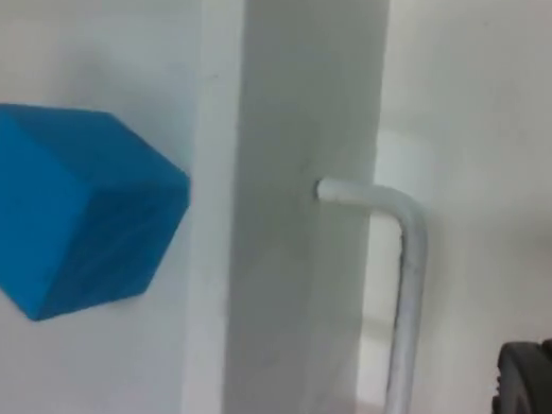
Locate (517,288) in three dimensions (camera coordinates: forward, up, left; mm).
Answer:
(172, -21, -64)

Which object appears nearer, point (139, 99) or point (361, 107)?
point (361, 107)

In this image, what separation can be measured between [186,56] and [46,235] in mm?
82

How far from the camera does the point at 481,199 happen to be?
6.98 inches

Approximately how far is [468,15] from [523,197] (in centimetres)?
5.3

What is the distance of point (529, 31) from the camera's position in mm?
170

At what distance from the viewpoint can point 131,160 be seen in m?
0.213

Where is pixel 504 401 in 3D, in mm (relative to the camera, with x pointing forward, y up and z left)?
(116, -34, -40)

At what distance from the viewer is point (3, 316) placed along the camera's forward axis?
29.8cm

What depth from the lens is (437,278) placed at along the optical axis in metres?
0.186

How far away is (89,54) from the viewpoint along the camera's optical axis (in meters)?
0.263

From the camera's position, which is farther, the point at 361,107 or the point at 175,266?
the point at 175,266

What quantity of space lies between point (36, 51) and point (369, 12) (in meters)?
0.168

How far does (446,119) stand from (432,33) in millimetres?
26

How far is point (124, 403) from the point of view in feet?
0.845

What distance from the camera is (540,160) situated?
0.167 m
